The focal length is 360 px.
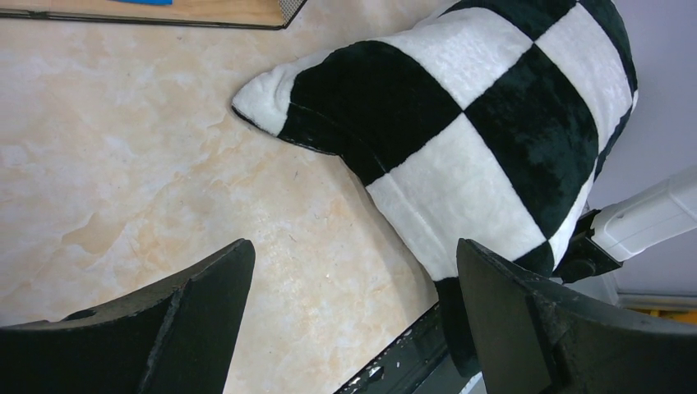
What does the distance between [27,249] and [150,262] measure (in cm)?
8.1

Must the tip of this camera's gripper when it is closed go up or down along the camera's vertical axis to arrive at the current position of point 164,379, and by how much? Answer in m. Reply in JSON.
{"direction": "down", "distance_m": 0.022}

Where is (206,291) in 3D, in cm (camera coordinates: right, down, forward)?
(-4.2, 2.7, 10.0)

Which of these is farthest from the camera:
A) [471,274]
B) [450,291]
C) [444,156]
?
[450,291]

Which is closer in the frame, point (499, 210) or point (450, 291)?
point (499, 210)

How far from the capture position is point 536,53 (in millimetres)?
392

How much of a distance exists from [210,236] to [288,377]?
160 millimetres

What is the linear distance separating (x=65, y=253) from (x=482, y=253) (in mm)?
306

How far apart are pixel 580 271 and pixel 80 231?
588 millimetres

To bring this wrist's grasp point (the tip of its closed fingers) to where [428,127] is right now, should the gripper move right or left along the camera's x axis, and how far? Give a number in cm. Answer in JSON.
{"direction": "right", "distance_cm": 7.3}

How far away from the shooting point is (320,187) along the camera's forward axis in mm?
411

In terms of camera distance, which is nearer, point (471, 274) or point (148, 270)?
point (471, 274)

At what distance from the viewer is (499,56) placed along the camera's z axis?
36.5 cm

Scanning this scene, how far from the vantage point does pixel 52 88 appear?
0.925ft

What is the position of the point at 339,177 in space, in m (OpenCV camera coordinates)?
(-0.017, -0.024, 0.429)

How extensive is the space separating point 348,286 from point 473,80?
25.8cm

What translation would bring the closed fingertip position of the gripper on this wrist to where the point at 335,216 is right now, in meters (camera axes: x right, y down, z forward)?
(-0.022, 0.003, 0.267)

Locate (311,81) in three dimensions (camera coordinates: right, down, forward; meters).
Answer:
(-0.044, -0.119, 0.364)

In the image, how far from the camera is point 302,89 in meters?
0.370

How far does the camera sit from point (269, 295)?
35.5 cm

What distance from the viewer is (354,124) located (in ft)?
1.242

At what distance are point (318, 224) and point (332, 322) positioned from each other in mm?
110

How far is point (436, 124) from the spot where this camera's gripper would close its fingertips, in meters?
0.229

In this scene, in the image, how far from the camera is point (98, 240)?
283mm

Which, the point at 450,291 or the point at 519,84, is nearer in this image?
the point at 519,84

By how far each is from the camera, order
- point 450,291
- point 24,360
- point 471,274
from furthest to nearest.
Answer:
point 450,291
point 471,274
point 24,360

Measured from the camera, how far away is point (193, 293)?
0.092 metres
